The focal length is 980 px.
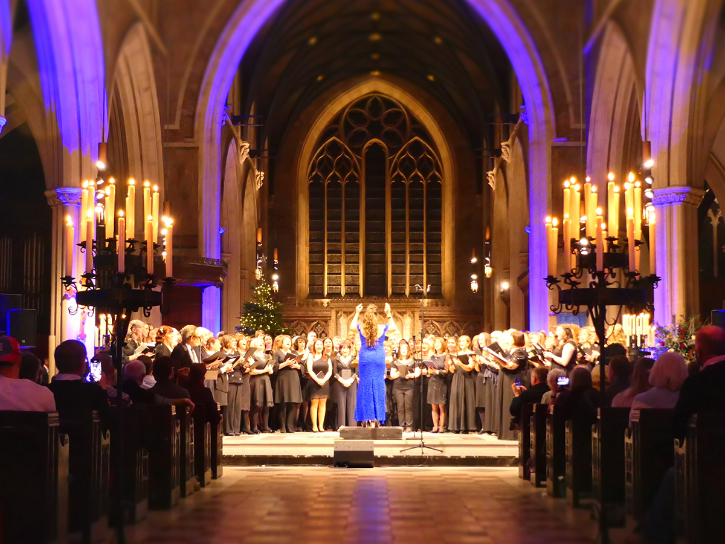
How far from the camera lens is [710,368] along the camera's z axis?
4956 millimetres

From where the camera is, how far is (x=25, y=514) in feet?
16.3

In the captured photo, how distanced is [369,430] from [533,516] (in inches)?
237

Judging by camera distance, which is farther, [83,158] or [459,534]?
[83,158]

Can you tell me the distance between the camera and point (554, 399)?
8000mm

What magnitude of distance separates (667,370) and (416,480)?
11.5 feet

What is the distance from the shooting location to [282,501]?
737 cm

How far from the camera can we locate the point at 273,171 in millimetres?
31249

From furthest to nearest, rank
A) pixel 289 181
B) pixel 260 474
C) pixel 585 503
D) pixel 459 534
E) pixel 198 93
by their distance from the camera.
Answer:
pixel 289 181 > pixel 198 93 > pixel 260 474 > pixel 585 503 > pixel 459 534

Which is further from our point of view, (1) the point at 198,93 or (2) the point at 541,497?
(1) the point at 198,93

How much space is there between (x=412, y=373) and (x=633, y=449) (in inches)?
376

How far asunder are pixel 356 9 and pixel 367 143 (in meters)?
5.39

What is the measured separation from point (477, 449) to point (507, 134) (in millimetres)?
15285

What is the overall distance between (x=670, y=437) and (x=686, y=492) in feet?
2.08

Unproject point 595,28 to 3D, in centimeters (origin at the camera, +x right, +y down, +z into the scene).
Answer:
(407, -426, 1707)

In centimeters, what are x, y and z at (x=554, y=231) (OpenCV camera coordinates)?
(155, -33, 786)

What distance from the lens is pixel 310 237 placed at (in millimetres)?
31477

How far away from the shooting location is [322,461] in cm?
1071

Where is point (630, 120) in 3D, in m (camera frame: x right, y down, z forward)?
(4.78, -2.70, 17.45)

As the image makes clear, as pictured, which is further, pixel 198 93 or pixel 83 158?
pixel 198 93

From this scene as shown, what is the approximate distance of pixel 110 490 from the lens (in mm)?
6575

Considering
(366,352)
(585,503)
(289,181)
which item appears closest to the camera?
(585,503)

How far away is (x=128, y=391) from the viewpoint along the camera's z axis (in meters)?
7.53
